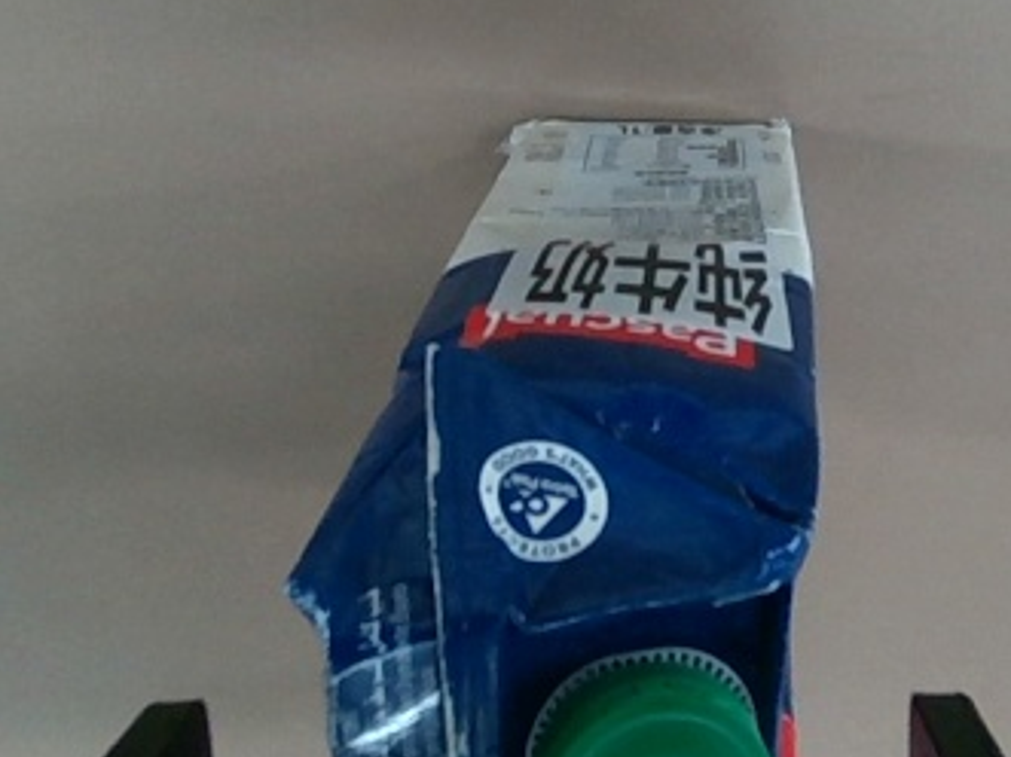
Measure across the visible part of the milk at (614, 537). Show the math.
Actual size ≈ 6.4 cm
Edges: (310, 537), (807, 537)
Size in the image = 807 - 310 = 497 px
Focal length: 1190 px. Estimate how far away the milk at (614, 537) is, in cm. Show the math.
Depth = focal length * actual size / size in the image = 1190 * 6.4 / 497 = 15.3 cm
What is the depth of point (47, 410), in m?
0.366
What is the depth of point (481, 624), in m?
0.146
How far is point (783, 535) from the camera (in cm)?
15.5
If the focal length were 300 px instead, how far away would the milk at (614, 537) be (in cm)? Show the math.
Depth = focal length * actual size / size in the image = 300 * 6.4 / 497 = 3.9 cm
